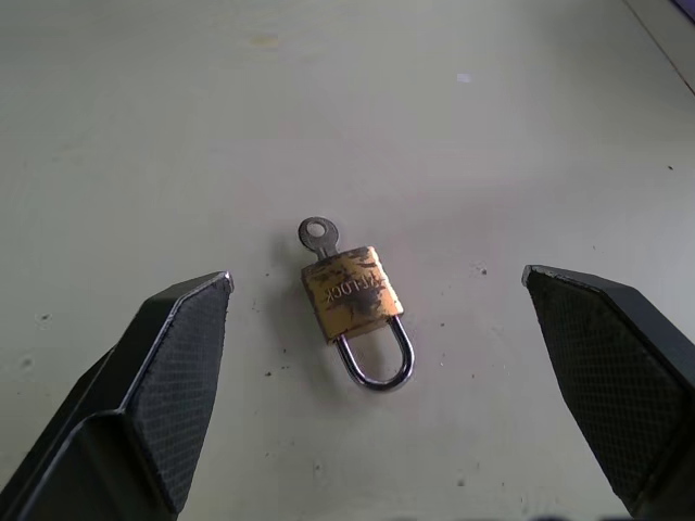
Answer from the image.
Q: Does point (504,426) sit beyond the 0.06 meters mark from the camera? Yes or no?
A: yes
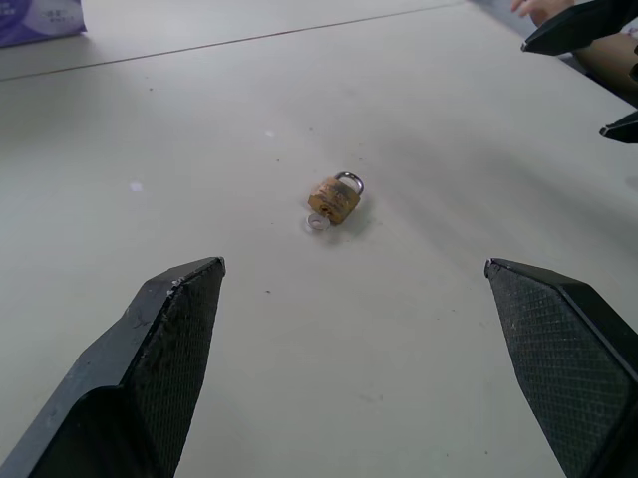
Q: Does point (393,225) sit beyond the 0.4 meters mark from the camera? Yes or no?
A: no
